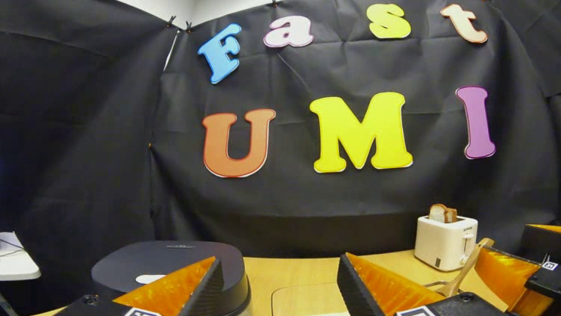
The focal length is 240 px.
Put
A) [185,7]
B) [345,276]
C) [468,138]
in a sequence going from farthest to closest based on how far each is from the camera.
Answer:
[185,7], [468,138], [345,276]

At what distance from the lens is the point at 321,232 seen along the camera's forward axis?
0.744 m

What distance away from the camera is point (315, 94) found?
80.3 centimetres

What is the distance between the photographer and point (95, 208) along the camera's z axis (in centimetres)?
71.7

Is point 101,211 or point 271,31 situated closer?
point 101,211

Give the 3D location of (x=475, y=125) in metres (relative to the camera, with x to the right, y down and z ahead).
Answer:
(0.646, -0.123, 0.588)

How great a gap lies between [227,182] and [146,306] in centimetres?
79.2

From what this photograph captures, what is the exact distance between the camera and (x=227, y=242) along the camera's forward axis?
2.703 feet

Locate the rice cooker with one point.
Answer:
[180,260]

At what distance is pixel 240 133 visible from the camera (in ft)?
2.939

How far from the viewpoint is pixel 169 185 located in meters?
0.916

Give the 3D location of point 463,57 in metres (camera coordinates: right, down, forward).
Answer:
(0.670, -0.421, 0.606)

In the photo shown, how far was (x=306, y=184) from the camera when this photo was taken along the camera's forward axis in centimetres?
77.8

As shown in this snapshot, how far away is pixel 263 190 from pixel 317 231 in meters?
0.242

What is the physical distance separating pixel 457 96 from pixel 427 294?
81.7 centimetres

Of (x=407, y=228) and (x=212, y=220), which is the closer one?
(x=407, y=228)

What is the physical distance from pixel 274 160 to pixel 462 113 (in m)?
0.687

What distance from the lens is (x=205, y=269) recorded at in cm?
13.1
